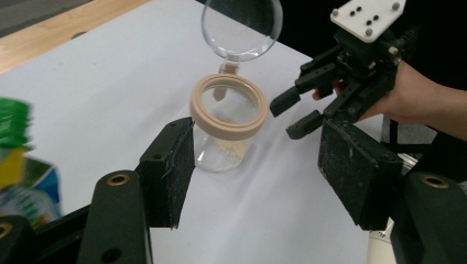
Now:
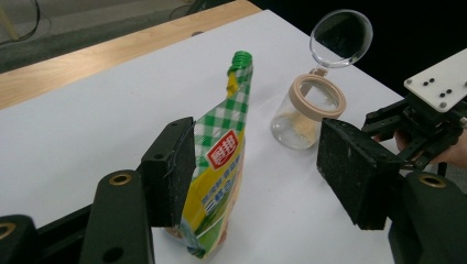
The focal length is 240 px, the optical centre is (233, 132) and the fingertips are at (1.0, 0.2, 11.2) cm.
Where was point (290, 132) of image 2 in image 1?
[212, 149]
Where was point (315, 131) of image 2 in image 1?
[244, 141]
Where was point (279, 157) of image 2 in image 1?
[201, 187]
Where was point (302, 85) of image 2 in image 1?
[212, 89]
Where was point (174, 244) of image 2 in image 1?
out of view
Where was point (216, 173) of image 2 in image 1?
out of view
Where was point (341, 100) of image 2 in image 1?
[262, 102]
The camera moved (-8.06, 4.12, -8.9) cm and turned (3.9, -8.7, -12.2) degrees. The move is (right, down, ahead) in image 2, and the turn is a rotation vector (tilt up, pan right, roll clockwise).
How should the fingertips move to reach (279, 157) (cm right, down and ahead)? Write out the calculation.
In image 1: (201, 187)
Lens distortion: small
Without the rotation = (201, 187) rotated by (-3.9, 8.7, 12.2) degrees = (224, 199)
Disparity in x = 224 - 279 = -55 px
Pixels from centre = 224 - 233 = -9 px
Depth = (focal length * move right - pixels from centre * move ahead) / disparity = (240 * (-8.06) - (-9) * (-8.9)) / (-55) = (-1934.4 - 80.1) / (-55) = -2014.5 / (-55) = 36.6 cm
Right of the camera = (x - centre x) * depth / focal length = (279 - 233) * 36.6 / 240 = 7.0 cm
Down from the camera = (y - centre y) * depth / focal length = (157 - 132) * 36.6 / 240 = 3.8 cm
Offset = (right, down, depth) - fingertips = (7.0, 3.8, 36.6) - (1.0, 0.2, 11.2) = (6.0, 3.6, 25.4) cm
Would closing now pinch that exact spot? no
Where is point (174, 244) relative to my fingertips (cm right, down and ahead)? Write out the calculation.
In image 1: out of view, so can't triangulate
Depth: about 26.2 cm
Right of the camera: about -6.5 cm
Down from the camera: about 12.4 cm
Offset = (right, down, depth) - fingertips = (-6.5, 12.4, 26.2) - (1.0, 0.2, 11.2) = (-7.5, 12.2, 15.0) cm
Would closing now pinch that exact spot? no
